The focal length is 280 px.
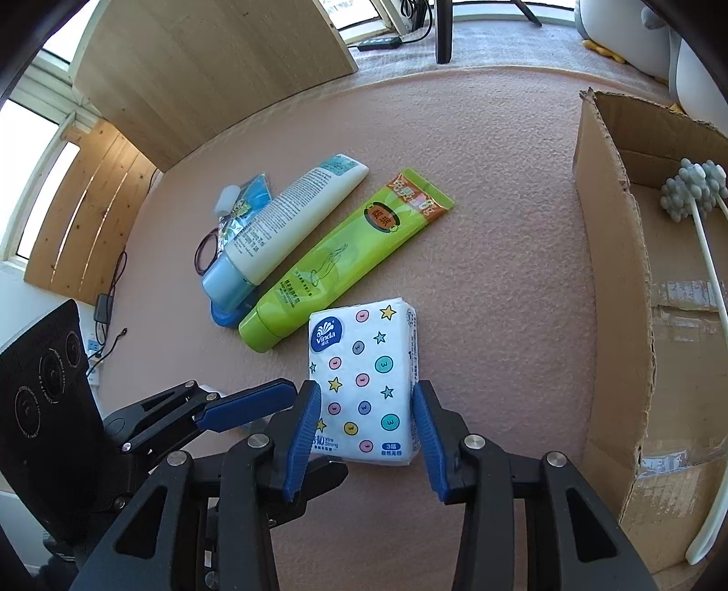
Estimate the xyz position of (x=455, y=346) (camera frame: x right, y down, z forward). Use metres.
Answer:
(0.045, 0.016, 0.136)

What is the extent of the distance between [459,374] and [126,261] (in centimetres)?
69.2

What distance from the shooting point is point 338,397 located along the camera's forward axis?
12.6 cm

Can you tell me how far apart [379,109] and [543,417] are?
0.264 metres

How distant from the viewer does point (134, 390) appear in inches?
11.74

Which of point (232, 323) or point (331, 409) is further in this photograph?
point (232, 323)

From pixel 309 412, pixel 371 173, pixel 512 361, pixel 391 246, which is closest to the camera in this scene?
pixel 309 412

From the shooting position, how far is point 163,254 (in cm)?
33.4

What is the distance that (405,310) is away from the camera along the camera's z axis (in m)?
0.127

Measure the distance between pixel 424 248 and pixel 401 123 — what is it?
0.402ft

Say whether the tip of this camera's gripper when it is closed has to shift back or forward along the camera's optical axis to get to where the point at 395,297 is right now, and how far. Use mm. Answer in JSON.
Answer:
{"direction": "forward", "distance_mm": 27}

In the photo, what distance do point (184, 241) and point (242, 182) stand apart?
4.62 inches

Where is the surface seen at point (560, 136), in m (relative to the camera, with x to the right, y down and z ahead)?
(0.134, -0.123, 0.128)

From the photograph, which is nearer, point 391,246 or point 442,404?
point 442,404

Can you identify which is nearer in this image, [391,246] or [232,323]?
[391,246]

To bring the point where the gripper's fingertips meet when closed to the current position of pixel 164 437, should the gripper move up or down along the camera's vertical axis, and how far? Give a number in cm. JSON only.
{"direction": "down", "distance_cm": 2.9}

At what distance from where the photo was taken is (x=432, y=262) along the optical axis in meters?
0.151

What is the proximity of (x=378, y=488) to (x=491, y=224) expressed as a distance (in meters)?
0.159

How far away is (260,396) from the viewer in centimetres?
14.1

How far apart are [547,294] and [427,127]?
0.493 ft

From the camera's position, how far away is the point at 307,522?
145 millimetres

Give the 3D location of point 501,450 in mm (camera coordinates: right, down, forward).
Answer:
(41, 41, 71)

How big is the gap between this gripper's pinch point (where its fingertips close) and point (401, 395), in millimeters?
21

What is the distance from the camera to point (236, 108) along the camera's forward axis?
318 mm

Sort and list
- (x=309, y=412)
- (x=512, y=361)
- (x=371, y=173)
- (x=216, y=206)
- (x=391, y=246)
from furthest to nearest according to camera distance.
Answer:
1. (x=216, y=206)
2. (x=371, y=173)
3. (x=391, y=246)
4. (x=512, y=361)
5. (x=309, y=412)

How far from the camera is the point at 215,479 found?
0.062 metres

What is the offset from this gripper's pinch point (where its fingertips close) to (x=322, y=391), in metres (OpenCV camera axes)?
(-0.022, 0.000, 0.001)
